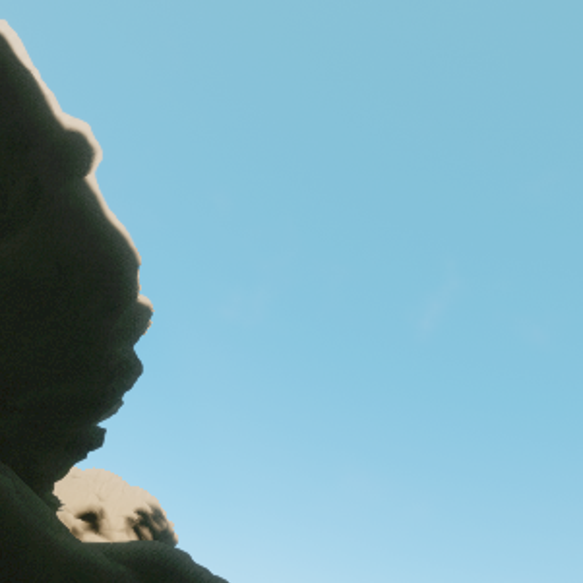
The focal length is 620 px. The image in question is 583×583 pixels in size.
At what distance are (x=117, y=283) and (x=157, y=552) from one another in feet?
53.9

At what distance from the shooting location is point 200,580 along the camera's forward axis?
27.9 m

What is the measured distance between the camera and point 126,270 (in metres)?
38.8

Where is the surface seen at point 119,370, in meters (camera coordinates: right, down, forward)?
(-11.07, 5.31, 39.20)

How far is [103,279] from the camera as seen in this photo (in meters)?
36.8

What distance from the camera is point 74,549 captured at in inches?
970

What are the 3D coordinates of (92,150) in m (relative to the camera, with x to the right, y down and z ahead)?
(-10.69, -7.16, 34.73)

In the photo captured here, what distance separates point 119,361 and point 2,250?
33.1ft

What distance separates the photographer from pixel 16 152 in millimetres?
30745

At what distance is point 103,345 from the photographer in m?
36.6

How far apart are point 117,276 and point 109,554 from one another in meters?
16.6

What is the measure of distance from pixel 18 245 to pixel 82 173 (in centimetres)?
526

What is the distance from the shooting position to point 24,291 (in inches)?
1281

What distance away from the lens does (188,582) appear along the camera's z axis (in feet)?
88.7

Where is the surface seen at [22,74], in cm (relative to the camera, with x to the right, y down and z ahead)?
(-1280, -989, 3146)

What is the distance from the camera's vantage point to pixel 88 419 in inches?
1378
